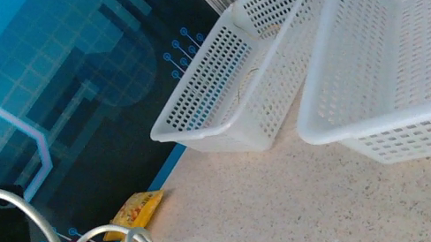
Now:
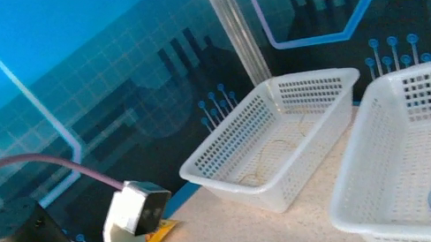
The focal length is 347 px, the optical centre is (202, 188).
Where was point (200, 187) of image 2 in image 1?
[185, 148]
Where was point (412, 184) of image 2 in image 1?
[414, 67]
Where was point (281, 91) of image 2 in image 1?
[248, 13]
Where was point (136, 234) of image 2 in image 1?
moved
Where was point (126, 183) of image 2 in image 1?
moved
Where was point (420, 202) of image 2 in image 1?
[428, 86]
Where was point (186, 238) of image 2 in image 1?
[176, 205]
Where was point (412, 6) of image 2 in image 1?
out of view
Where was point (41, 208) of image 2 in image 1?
moved
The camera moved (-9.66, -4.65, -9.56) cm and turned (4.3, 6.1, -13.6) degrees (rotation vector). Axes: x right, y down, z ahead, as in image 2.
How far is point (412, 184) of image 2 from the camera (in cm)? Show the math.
Match in image 1: (414, 67)
Lens distortion: small
With the camera's turn undone = (414, 67) rotated by (-4.3, -6.1, 13.6) degrees = (381, 146)
Shift in y = 146 − 184 = -38 px
Pixels from centre = 146 − 188 = -42 px
Depth = (focal length × move down − pixels from centre × move ahead) ÷ shift = (347 × (-4.65) − (-42) × (-9.56)) ÷ (-38) = (-1613.55 − 401.52) ÷ (-38) = -2015.07 ÷ (-38) = 53.0 cm
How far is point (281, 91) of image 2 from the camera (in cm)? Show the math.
Match in image 1: (248, 13)
Lens distortion: small
With the camera's turn undone = (248, 13) rotated by (-4.3, -6.1, 13.6) degrees = (245, 57)
Shift in x = 245 − 281 = -36 px
Pixels from centre = 245 − 202 = 43 px
Depth = (focal length × move right − pixels from centre × move ahead) ÷ shift = (347 × (-9.66) − 43 × (-9.56)) ÷ (-36) = (-3352.02 − (-411.08)) ÷ (-36) = -2940.94 ÷ (-36) = 81.7 cm
